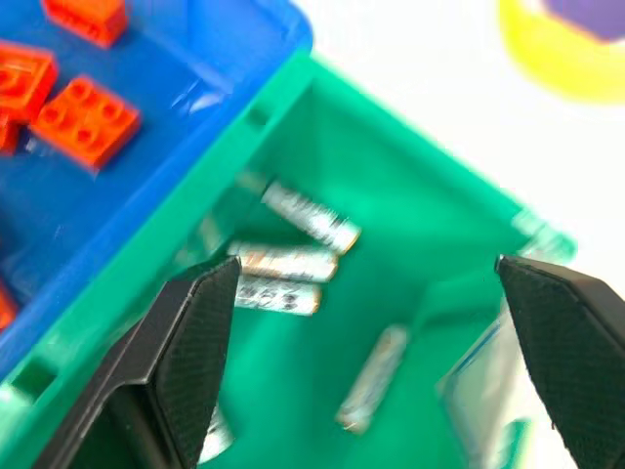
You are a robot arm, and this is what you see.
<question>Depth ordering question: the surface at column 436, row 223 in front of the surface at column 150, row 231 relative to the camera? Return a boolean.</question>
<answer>false</answer>
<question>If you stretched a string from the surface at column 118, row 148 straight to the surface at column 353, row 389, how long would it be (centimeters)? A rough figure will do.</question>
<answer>16</answer>
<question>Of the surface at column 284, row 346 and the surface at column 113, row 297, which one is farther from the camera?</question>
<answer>surface at column 284, row 346</answer>
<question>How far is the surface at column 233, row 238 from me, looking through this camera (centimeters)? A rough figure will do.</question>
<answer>18</answer>
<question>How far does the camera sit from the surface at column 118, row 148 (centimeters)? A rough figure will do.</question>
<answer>18</answer>
